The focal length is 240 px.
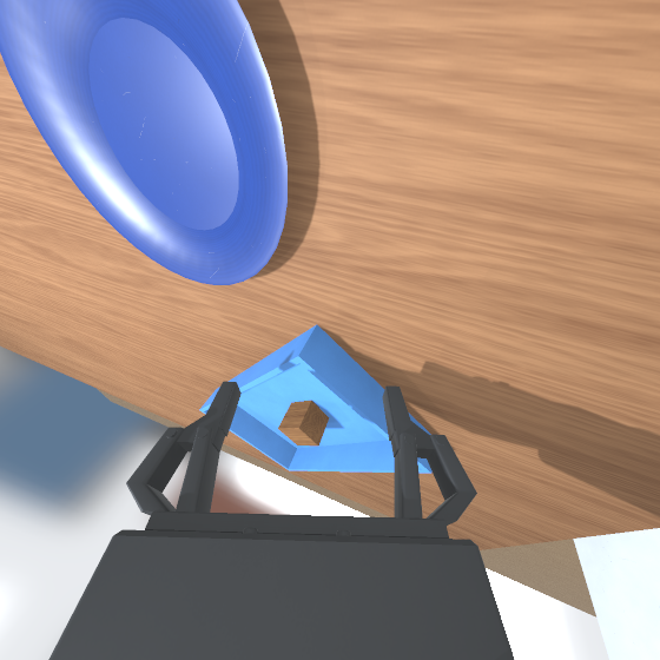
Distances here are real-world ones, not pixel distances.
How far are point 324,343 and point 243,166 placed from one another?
111mm

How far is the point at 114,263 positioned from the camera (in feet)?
0.684

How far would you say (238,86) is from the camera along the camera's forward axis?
8.8 cm

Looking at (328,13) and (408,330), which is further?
(408,330)

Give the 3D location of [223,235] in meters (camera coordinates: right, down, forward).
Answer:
(-0.063, -0.056, 0.141)

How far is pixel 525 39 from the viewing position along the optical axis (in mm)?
69

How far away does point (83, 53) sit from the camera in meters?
0.105

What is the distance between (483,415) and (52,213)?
14.65 inches

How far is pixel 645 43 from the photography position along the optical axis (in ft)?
0.207

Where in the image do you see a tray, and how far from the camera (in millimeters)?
(299,385), 233 millimeters

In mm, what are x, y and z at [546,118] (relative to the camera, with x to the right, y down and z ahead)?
(69, -68, 77)

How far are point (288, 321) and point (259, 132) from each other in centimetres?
11.3

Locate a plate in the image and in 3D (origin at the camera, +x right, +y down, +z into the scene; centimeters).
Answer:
[158,124], at (-8.2, -9.9, 11.5)

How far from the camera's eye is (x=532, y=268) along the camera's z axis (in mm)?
105

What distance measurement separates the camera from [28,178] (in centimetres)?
17.5

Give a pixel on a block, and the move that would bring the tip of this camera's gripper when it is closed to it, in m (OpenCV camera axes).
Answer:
[304,423], offset (-0.013, 0.053, 0.085)

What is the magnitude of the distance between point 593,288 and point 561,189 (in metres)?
0.047

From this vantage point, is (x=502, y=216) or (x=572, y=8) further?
(x=502, y=216)

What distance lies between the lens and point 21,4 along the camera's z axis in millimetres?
94

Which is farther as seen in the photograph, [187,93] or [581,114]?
[187,93]
